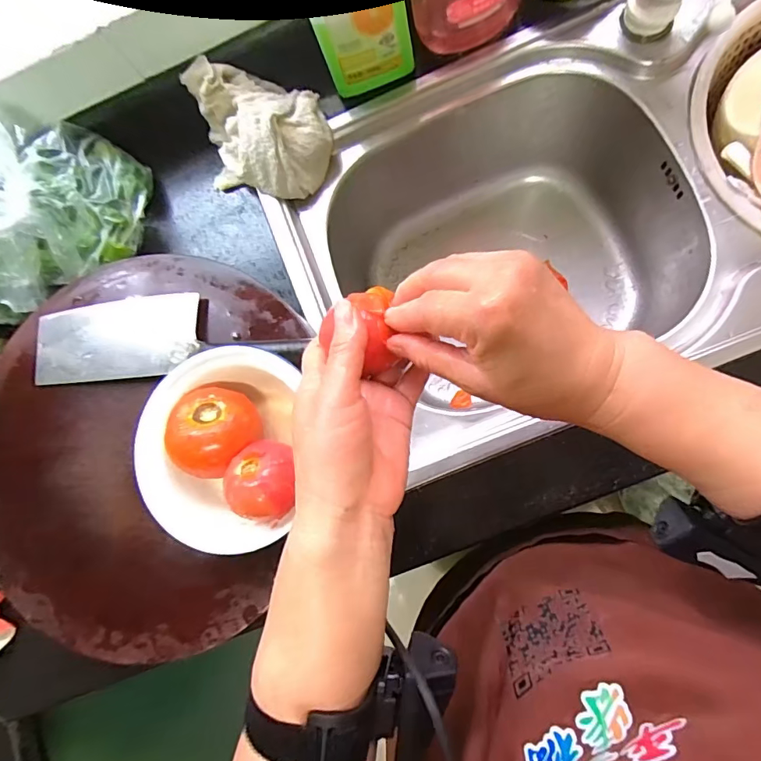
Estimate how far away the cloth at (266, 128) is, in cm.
45.9
